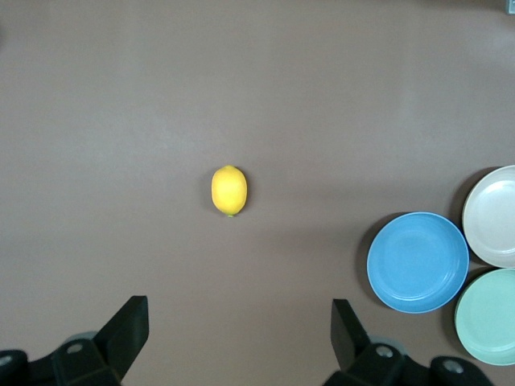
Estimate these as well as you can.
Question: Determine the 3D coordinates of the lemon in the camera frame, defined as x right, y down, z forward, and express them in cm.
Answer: (-5.4, -2.3, 53.3)

